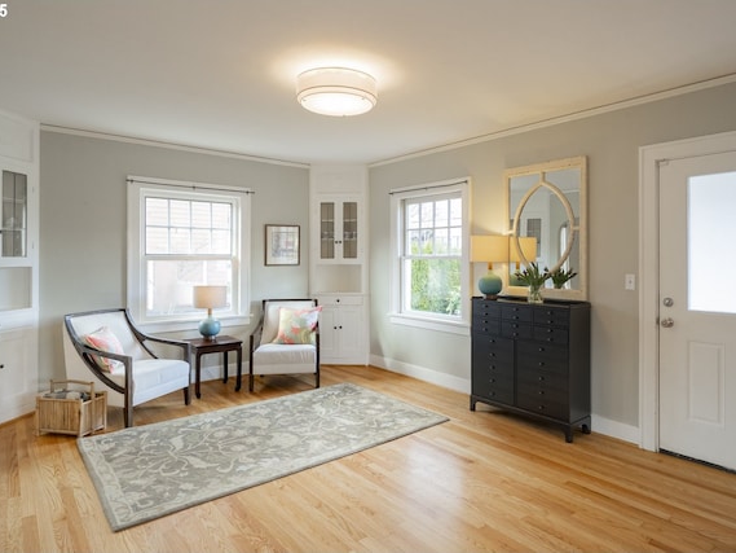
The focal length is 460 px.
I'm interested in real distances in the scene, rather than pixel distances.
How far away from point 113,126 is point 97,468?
289 cm

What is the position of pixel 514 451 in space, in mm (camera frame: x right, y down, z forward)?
(1032, 1235, 3296)

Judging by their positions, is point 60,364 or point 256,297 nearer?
point 60,364

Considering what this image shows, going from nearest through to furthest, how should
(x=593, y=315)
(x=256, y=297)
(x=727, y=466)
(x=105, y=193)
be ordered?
(x=727, y=466)
(x=593, y=315)
(x=105, y=193)
(x=256, y=297)

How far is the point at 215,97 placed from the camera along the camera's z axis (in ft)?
11.2

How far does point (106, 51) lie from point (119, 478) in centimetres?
251

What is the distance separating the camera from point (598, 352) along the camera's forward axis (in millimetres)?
3677

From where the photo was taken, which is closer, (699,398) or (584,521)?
(584,521)

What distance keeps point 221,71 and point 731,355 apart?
147 inches

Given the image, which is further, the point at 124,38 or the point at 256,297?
the point at 256,297

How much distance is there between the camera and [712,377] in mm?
3097

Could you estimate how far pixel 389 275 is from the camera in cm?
554

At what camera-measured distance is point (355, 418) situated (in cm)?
388

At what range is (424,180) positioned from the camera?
16.8ft

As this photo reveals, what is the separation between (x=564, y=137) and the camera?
386cm

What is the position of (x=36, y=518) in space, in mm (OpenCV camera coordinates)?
(-1711, 1250, 2383)

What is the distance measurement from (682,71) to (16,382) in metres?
5.46

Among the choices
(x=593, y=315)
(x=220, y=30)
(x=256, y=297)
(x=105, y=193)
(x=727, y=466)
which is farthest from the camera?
(x=256, y=297)

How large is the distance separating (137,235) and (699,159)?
4778 millimetres

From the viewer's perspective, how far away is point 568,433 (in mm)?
3482

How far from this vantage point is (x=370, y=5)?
7.17 feet

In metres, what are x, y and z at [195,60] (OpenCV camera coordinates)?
(-1.03, -1.29, 2.77)

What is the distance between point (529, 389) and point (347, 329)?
2593 mm
